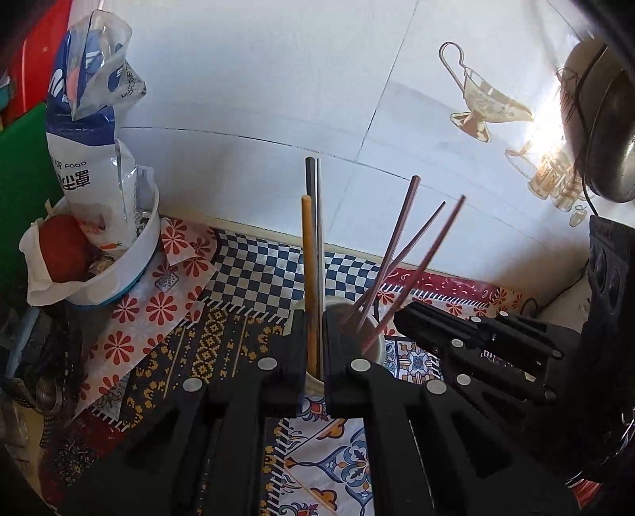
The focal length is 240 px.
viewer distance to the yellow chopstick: 13.1 centimeters.
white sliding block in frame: No.
